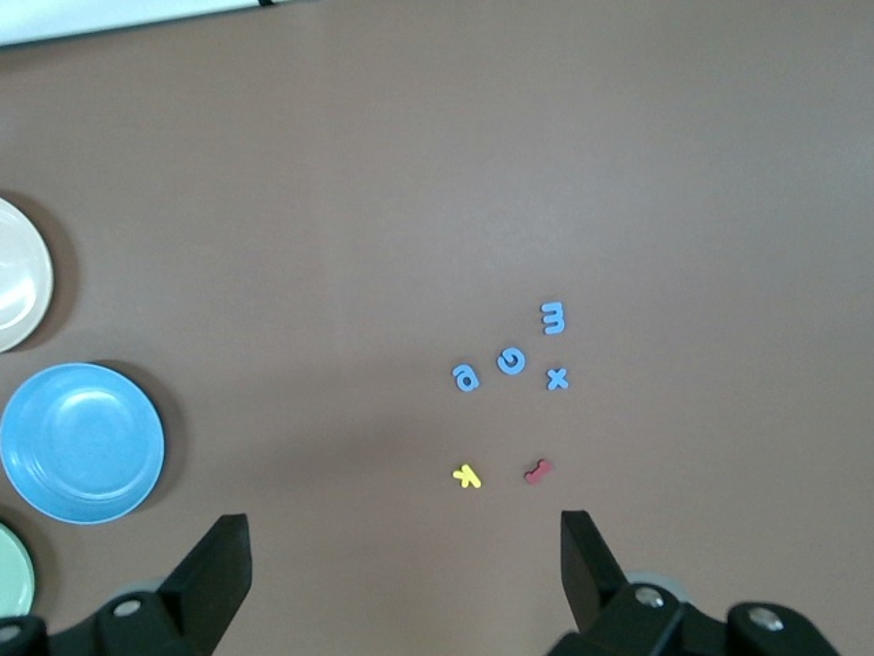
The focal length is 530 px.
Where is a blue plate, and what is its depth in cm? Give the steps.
Position in the image: (82, 442)
Opposite edges: (82, 364), (82, 524)
Span in pixels = 524 - 364 = 160 px
Physical span: about 19.7 cm
Distance from the camera = focal length * physical span / span in pixels = 530 * 19.7 / 160 = 65.3 cm
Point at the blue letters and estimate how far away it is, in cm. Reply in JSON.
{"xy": [511, 360], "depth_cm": 64.1}
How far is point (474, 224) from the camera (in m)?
0.63
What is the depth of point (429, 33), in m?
0.61
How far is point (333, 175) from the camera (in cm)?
62.8
